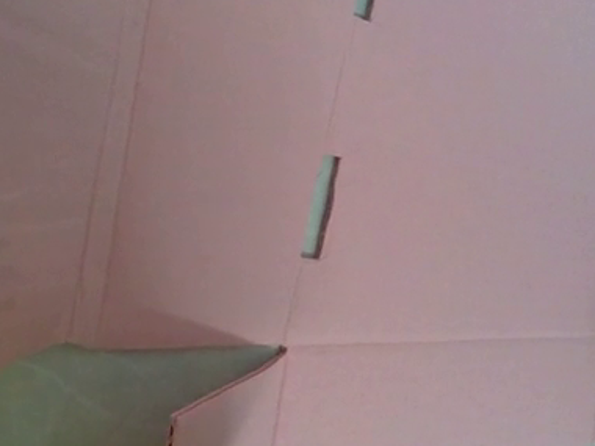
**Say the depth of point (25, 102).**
3.1 inches

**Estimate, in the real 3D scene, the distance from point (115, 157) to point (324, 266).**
2.0 inches

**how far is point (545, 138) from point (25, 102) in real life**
5.2 inches

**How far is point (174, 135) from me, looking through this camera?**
3.8 inches

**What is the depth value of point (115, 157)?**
3.5 inches

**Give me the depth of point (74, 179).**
3.4 inches

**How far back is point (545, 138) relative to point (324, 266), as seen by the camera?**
1.7 inches

